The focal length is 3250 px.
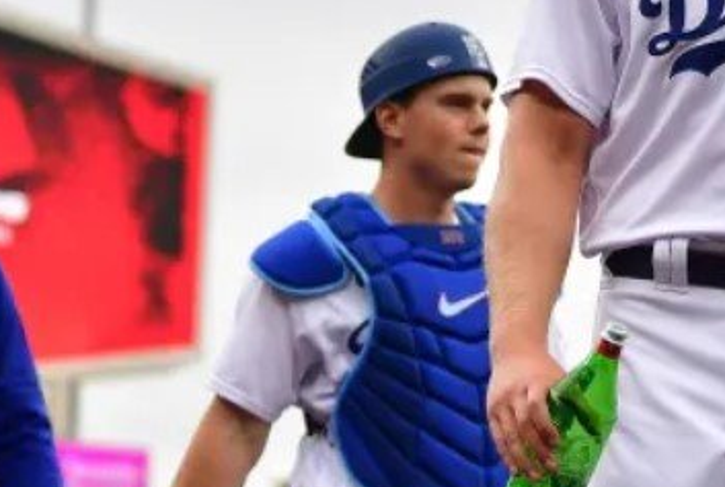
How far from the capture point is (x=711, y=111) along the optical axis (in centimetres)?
518

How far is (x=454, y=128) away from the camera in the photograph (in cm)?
783

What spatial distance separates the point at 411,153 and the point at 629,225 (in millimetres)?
2686

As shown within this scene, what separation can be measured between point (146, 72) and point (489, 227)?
115ft

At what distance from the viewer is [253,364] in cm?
760

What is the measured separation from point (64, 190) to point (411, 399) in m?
32.0

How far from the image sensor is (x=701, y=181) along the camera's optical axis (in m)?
5.16

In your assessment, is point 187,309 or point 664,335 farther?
point 187,309

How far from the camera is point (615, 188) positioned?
5.25m

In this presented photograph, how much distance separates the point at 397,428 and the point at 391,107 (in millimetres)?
861

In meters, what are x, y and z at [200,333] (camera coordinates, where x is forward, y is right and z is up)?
(40.39, -2.01, -1.12)

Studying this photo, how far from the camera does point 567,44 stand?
5226 millimetres

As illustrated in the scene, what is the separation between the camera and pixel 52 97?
39097mm

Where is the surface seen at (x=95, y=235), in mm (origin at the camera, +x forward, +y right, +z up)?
(39631, -3254, 101)

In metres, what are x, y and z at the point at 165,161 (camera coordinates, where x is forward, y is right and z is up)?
(40.15, -2.44, 1.02)

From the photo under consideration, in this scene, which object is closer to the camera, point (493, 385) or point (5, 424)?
point (493, 385)

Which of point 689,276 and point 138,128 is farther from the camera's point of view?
point 138,128

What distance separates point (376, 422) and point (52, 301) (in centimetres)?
3205

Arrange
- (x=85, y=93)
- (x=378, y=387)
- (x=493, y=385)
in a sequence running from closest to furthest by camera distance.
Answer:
(x=493, y=385) → (x=378, y=387) → (x=85, y=93)

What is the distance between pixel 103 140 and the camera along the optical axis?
39612mm

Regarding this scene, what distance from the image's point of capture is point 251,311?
763cm

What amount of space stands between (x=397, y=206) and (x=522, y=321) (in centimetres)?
280

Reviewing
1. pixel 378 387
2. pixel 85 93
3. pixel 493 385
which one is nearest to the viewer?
pixel 493 385
